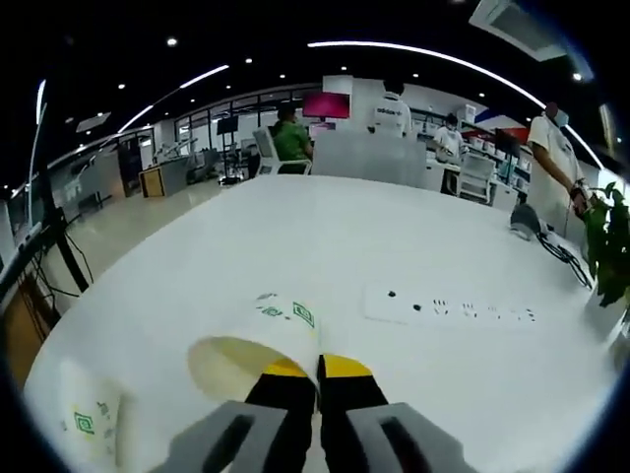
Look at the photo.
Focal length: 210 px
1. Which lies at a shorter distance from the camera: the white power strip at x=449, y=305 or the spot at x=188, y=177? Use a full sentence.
Of the white power strip at x=449, y=305 and the spot at x=188, y=177, the one in front from the camera's view is the white power strip at x=449, y=305.
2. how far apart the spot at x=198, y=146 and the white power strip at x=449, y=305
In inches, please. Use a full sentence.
Going straight from the spot at x=198, y=146 to the white power strip at x=449, y=305 covers 245.0 in.
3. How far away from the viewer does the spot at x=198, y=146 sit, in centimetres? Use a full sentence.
The spot at x=198, y=146 sits 447.9 cm from the camera.
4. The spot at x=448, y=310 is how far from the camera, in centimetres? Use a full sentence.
The camera sees the spot at x=448, y=310 at a depth of 20.0 cm.
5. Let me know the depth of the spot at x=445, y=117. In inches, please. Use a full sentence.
In this image, the depth of the spot at x=445, y=117 is roughly 115.4 in.
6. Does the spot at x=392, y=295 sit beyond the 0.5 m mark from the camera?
No
